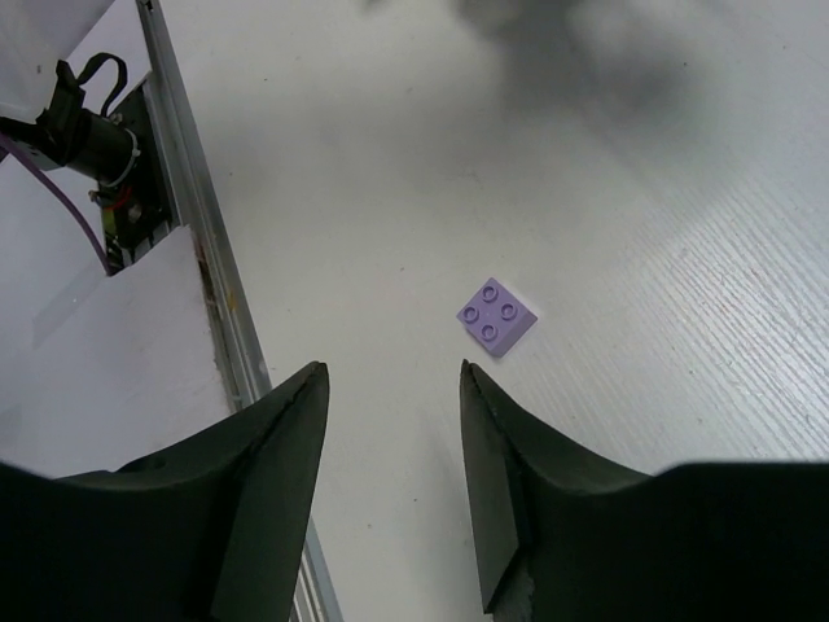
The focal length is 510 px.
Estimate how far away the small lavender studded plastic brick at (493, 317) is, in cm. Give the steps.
True size ~ 3.4 cm
Edges: (473, 298), (517, 339)
Size in pixels = sqrt((517 - 473)**2 + (339 - 298)**2) = 60 px
Distance from the camera = focal length * true size / size in pixels = 510 * 3.4 / 60 = 28.9 cm
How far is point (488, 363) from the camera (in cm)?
30.2
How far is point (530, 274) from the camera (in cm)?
30.2
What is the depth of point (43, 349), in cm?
56.9
